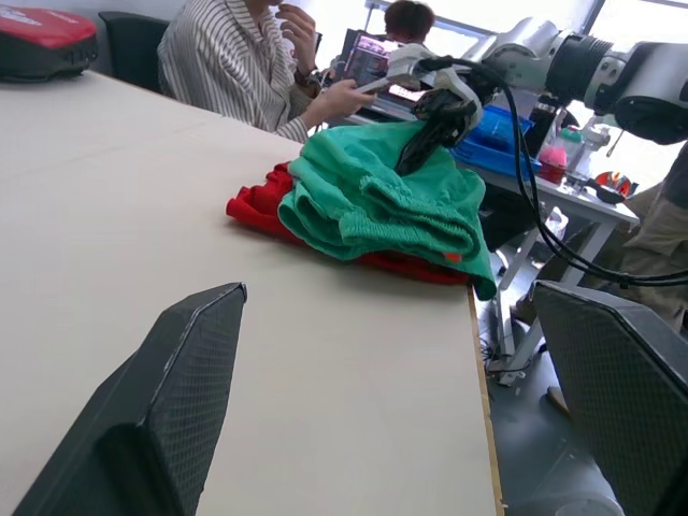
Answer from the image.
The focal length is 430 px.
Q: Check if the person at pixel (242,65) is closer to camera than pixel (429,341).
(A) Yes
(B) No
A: (B) No
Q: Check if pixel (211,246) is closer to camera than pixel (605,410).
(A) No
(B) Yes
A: (A) No
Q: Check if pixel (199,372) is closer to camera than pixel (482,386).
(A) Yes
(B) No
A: (A) Yes
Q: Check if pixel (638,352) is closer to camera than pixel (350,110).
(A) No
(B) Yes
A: (B) Yes
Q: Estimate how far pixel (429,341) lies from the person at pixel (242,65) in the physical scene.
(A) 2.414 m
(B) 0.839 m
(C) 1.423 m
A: (B) 0.839 m
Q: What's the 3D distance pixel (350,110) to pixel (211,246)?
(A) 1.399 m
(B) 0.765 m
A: (B) 0.765 m
